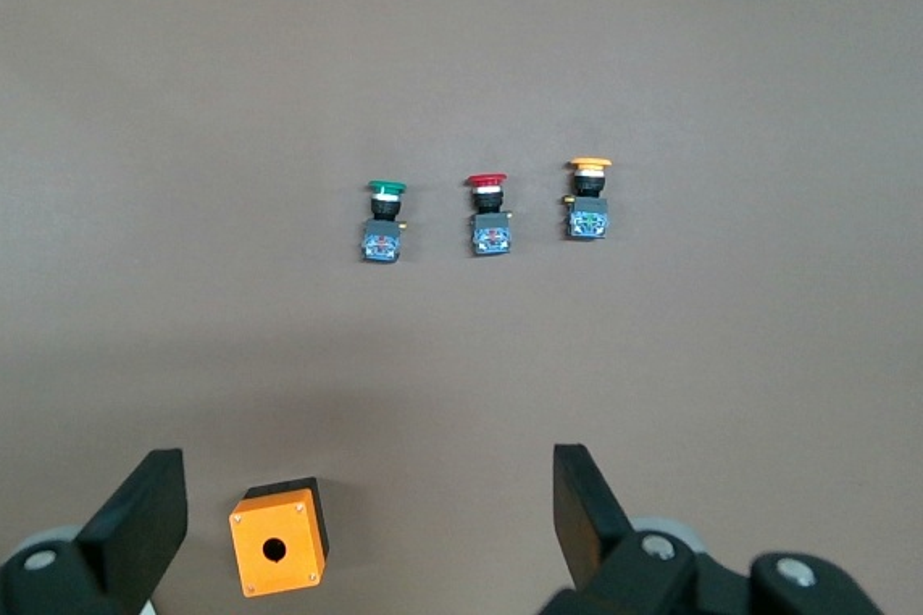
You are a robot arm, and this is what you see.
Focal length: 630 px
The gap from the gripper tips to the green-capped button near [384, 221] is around 0.444 metres.
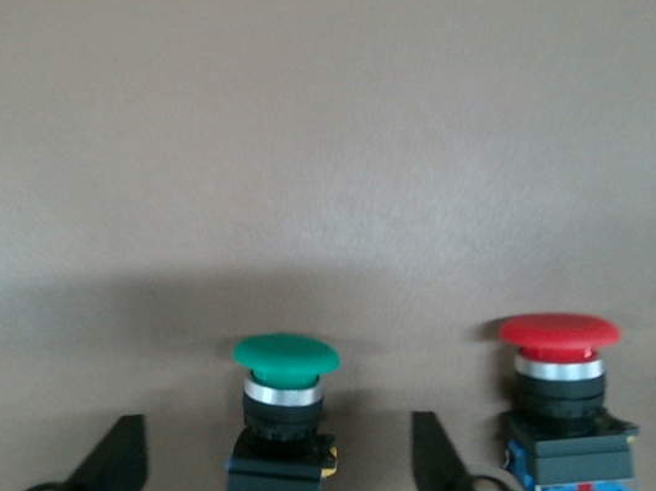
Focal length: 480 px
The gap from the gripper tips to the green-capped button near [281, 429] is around 0.002 metres.
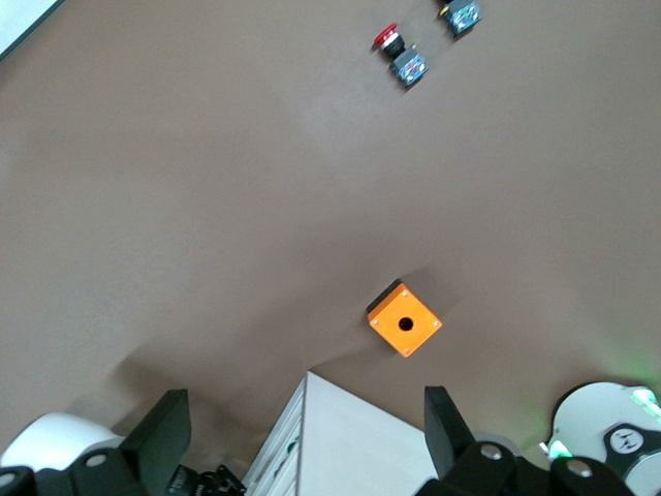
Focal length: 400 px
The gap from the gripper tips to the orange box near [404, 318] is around 0.429 metres.
